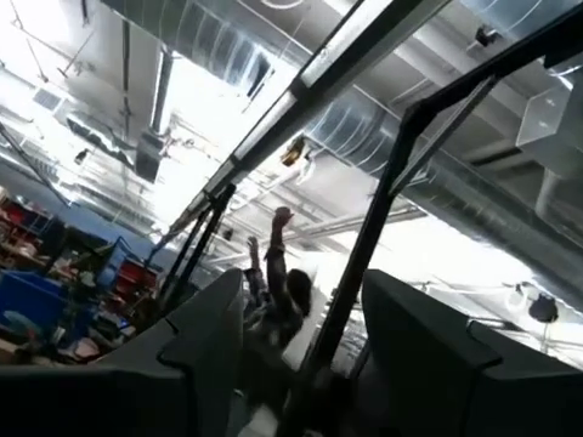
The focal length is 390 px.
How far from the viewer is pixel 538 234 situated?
317.4 centimetres

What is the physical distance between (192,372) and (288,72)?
259.4 centimetres

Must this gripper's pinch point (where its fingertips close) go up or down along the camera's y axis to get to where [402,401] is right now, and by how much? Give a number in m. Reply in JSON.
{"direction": "down", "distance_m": 0.018}

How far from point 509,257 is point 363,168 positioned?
1484mm

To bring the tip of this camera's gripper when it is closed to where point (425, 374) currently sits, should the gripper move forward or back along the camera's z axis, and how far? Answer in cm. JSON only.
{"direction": "back", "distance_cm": 3.6}

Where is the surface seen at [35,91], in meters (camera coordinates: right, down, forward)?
(-3.168, -1.573, 4.707)

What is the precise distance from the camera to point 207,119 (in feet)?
12.95

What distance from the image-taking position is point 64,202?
17.529ft

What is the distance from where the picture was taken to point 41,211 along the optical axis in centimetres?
522.8

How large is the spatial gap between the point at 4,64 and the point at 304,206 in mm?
4076

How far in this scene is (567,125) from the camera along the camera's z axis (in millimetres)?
1837

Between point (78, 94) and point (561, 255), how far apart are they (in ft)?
17.33

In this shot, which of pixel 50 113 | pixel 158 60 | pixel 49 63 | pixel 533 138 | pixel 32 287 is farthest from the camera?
pixel 50 113

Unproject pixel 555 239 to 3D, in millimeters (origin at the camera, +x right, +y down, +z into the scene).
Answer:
(2110, 170, 3215)

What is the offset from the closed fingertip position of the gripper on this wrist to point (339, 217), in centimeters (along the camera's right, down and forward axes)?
(55.1, -2.7, 455.4)

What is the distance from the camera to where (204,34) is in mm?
2409

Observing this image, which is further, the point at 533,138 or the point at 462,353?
the point at 533,138

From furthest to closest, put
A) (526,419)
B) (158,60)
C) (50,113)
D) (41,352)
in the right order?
(50,113) → (158,60) → (41,352) → (526,419)

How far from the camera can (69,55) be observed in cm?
399.9

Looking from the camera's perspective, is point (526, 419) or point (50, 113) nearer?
point (526, 419)

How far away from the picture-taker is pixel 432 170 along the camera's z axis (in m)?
2.85

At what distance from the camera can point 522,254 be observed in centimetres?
324.3

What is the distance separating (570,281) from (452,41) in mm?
2383

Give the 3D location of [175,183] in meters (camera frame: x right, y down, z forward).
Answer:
(-1.619, -0.482, 5.414)

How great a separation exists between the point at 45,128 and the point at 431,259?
202.55 inches

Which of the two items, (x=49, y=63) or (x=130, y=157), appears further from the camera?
(x=130, y=157)

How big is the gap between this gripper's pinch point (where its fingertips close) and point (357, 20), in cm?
149.5
